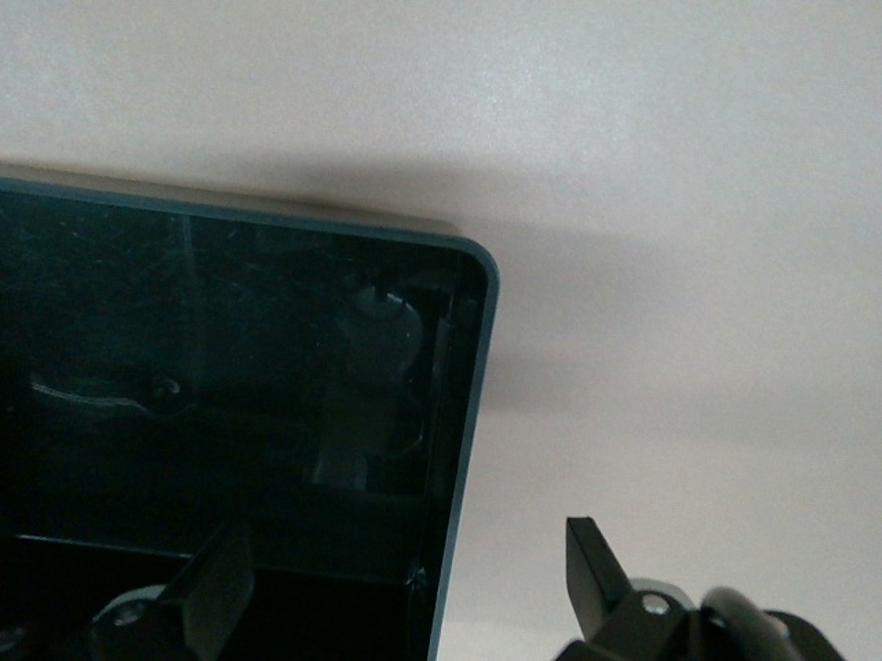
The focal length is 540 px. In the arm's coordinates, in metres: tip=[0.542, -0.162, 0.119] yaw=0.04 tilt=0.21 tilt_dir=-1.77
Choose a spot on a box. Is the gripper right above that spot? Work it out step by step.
Box: at (462, 456)
Going straight down, the gripper lands at: (432, 377)
Gap right in the picture ≈ 0.016 m
Gap up in the picture ≈ -0.001 m
Picture right, in the arm's axes = (cos(yaw), sin(yaw)) = (cos(0.04), sin(0.04)) = (0.999, 0.040)
Picture up, in the arm's axes = (-sin(yaw), cos(yaw)) = (-0.040, 0.999)
Move = gap right × picture right + gap up × picture up = 0.016 × (0.999, 0.040) + (-0.001) × (-0.040, 0.999) = (0.016, 0.000) m
Target = tip + move = (0.542, -0.162) + (0.016, 0.000) = (0.558, -0.162) m
Distance to move = √(0.016² + 0.000²) = 0.016 m
Lined up (within 0.02 m)? 0.016 < 0.02, so yes
